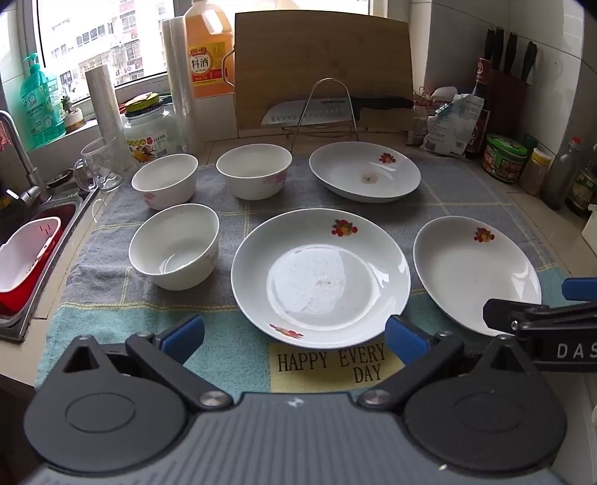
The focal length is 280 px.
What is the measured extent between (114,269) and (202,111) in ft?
1.289

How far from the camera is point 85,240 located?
35.4 cm

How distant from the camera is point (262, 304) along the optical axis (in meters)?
0.259

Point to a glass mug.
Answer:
(99, 164)

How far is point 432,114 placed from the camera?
49.5 centimetres

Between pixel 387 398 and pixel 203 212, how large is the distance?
0.285 metres

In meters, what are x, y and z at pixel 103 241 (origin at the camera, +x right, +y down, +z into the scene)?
(-0.283, -0.010, 0.342)

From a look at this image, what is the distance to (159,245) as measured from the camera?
30.1cm

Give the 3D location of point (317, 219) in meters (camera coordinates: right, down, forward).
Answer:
(0.026, -0.033, 0.330)

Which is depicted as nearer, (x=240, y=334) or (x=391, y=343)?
(x=391, y=343)

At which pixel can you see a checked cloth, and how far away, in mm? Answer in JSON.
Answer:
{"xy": [466, 194], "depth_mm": 417}

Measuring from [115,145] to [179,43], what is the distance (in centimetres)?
22.2

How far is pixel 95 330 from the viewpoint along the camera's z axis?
0.798 ft

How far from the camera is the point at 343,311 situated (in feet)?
0.853

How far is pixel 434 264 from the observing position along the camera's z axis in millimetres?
294

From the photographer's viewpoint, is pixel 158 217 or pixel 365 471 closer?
pixel 365 471

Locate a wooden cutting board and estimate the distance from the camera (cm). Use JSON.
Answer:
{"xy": [320, 63], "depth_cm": 43.2}

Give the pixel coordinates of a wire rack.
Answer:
[302,115]

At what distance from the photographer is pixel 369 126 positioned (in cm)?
49.1

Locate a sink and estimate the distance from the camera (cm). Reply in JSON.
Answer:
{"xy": [69, 210], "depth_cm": 42.5}

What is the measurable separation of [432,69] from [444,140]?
182mm

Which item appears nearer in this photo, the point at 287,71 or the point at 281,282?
the point at 281,282
